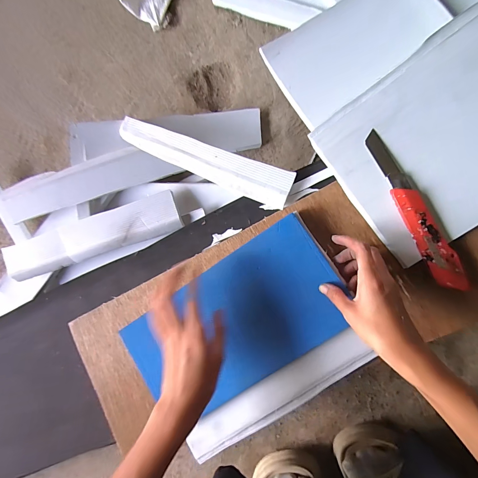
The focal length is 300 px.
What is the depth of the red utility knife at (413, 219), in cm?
34.7
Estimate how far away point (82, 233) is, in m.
0.450
